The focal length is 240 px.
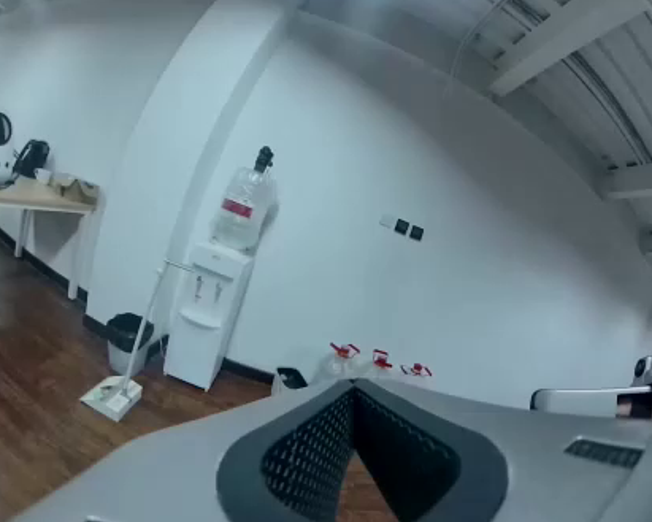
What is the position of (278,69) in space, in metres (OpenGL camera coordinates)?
(-0.365, 1.340, -1.402)

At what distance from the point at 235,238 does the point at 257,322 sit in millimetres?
604

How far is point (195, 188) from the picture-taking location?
1316 mm

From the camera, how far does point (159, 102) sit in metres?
1.152

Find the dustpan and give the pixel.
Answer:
(110,397)

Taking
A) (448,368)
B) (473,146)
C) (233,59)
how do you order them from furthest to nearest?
(448,368), (473,146), (233,59)

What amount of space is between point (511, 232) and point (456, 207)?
0.612 m

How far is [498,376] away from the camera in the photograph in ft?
5.873

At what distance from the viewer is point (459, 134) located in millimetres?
1534

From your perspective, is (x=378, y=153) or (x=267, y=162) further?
(x=378, y=153)

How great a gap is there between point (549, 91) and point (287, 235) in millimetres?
2556

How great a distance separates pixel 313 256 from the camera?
5.118 ft

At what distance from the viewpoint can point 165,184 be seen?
1.216 metres

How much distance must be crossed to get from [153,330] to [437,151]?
2217 millimetres

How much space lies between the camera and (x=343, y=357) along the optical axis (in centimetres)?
143.2

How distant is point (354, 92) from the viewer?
1456 mm

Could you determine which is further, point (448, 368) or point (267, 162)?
point (448, 368)

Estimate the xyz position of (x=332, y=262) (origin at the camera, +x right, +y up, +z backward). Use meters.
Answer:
(0.040, -0.010, -1.573)

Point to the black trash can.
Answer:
(130, 340)
